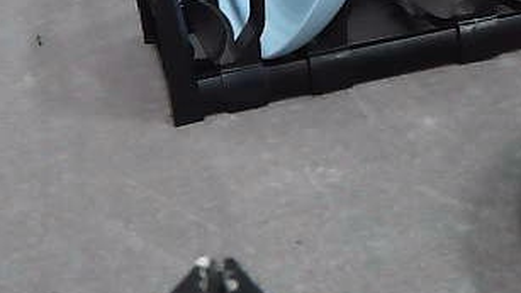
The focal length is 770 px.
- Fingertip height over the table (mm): 119
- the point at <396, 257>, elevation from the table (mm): 0
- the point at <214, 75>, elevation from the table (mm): 22
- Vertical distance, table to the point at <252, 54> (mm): 27
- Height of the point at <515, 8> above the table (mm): 18
